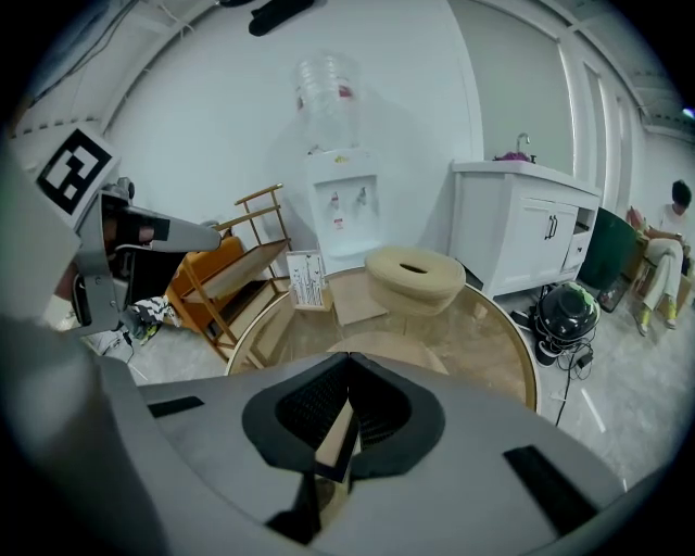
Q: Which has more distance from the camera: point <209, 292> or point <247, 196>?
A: Point <247, 196>.
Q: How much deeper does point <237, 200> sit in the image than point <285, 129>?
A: Roughly 24.7 cm.
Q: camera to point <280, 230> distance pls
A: Roughly 113.8 cm.
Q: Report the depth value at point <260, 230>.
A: Roughly 115.1 cm.
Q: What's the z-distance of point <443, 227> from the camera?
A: Roughly 101.0 cm.
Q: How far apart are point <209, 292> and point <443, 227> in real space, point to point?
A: Roughly 135.5 cm.
